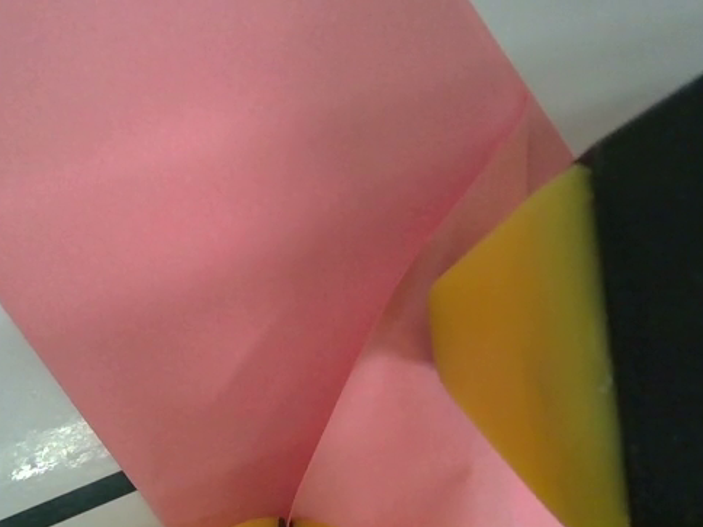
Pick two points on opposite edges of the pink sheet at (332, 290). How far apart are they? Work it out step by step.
Actual size ≈ 9.5 cm
Edges: (111, 453), (553, 129)
Apparent size = √((553 - 111)² + (453 - 129)²) = 548 px
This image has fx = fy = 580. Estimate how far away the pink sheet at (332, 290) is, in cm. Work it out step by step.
Distance from the camera = focal length × actual size / apparent size = 580 × 9.5 / 548 = 10.1 cm
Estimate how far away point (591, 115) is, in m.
0.103
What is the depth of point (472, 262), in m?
0.067
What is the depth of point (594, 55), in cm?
10.4
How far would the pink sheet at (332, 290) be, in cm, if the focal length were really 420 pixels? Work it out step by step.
Distance from the camera = focal length × actual size / apparent size = 420 × 9.5 / 548 = 7.3 cm
